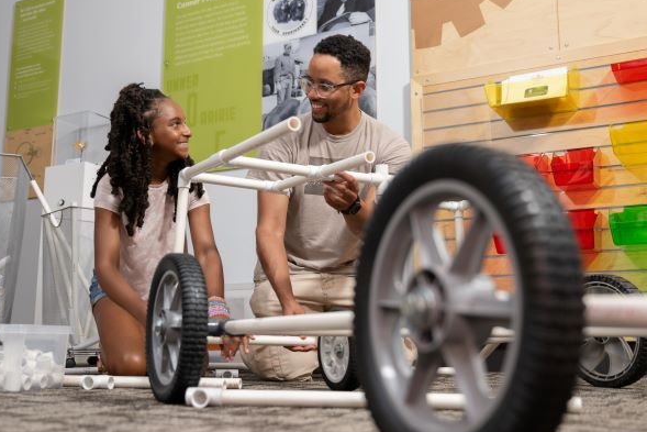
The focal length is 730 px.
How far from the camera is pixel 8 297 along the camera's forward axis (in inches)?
83.5

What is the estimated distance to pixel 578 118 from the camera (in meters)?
2.24

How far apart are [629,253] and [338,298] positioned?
84cm

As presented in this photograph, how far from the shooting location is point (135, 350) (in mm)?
1950

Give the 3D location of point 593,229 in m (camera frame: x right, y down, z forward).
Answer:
(0.78, 0.04, 2.13)

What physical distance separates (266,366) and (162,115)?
76 centimetres

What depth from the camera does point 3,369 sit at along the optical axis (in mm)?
1537

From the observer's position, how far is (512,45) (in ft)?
7.92

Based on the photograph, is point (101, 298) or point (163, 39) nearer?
point (101, 298)

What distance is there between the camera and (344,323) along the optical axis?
3.14ft

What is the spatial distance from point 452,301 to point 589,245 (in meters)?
1.66

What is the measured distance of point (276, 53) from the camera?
285 cm

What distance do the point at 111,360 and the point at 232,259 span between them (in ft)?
2.88

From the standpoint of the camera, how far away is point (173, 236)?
6.74 ft

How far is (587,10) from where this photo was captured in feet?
7.61

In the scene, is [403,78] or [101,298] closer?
[101,298]

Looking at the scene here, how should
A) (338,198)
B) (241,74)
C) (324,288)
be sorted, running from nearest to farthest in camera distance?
1. (338,198)
2. (324,288)
3. (241,74)

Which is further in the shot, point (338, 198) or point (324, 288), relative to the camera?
point (324, 288)

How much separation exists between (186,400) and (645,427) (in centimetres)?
68

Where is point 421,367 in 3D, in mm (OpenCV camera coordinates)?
(86, 133, 645)

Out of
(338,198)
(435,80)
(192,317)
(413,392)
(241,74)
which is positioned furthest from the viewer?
(241,74)

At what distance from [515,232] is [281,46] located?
2.41 m

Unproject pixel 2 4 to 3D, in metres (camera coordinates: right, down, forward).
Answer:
(-1.62, -1.07, 3.65)
